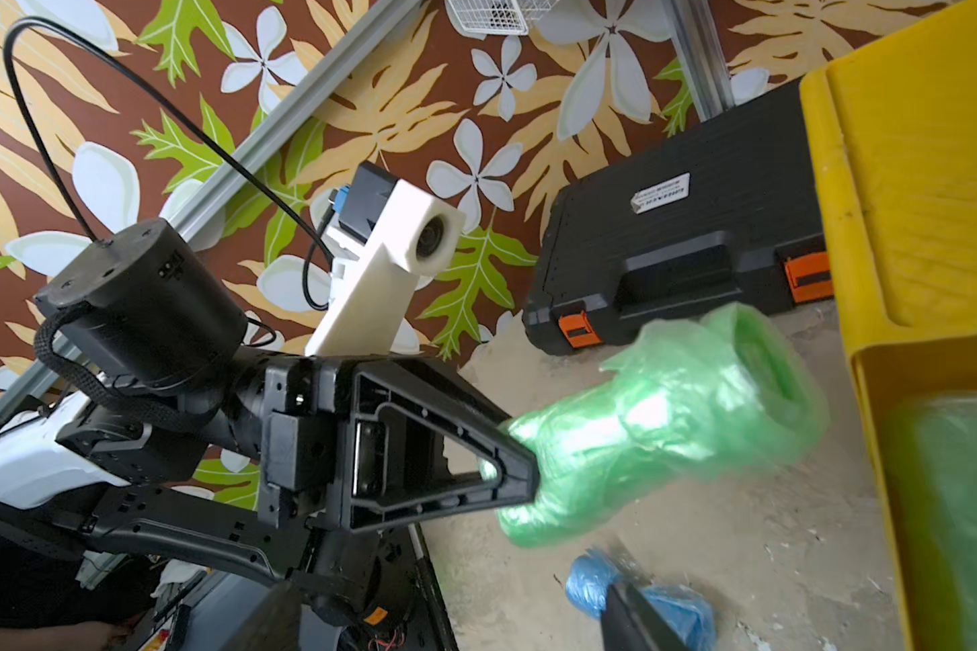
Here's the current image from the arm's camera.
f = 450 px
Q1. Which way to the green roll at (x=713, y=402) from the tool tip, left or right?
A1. right

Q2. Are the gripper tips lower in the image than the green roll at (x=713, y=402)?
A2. yes

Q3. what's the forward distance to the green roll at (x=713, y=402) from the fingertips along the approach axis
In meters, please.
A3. 0.035 m

